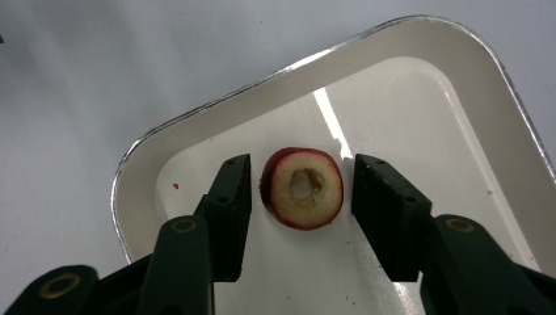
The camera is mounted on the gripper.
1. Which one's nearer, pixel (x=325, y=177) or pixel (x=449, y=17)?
pixel (x=325, y=177)
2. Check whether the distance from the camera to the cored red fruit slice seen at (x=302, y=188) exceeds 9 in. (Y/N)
N.
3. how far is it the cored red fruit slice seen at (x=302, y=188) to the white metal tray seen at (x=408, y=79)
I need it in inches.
2.5
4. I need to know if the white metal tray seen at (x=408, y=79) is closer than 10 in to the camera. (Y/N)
Y.
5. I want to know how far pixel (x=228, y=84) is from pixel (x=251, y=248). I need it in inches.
2.8
